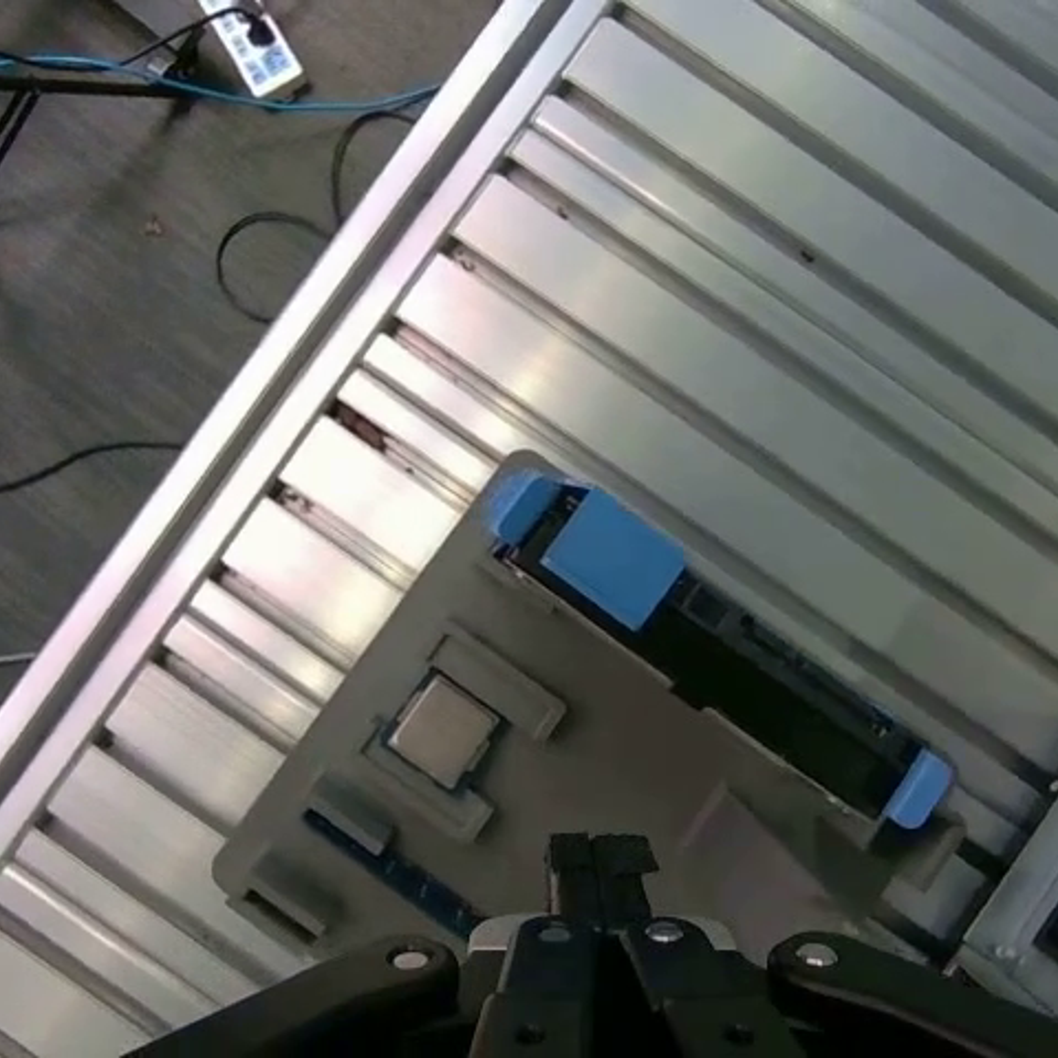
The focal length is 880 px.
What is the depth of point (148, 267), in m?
1.20
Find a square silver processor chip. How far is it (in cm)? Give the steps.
Pixel: (441, 732)
Edge pixels: (417, 768), (470, 695)
Apparent size = √((470 − 417)² + (768 − 695)²) = 90 px
True size ≈ 3.3 cm
Depth = focal length × true size ÷ apparent size = 880 × 3.3 ÷ 90 = 32.3 cm
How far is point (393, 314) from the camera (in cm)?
35.2
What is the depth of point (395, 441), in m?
0.36
